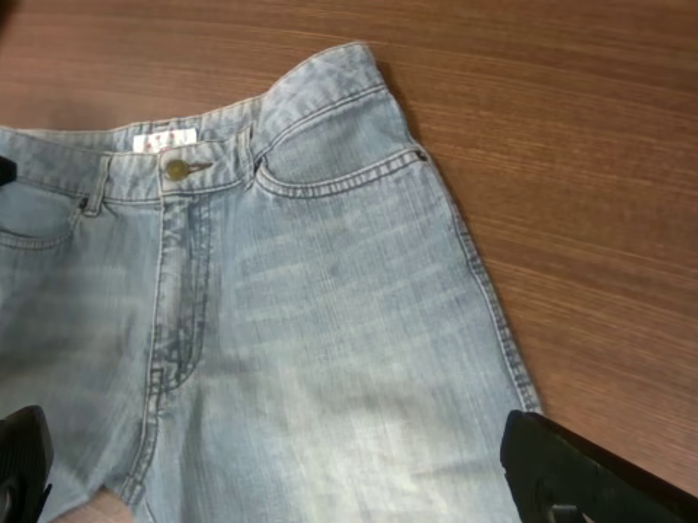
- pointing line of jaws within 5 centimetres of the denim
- No.
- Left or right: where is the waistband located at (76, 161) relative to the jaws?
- Pretty sure it's left.
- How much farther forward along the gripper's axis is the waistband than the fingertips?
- Roughly 32.2 centimetres.
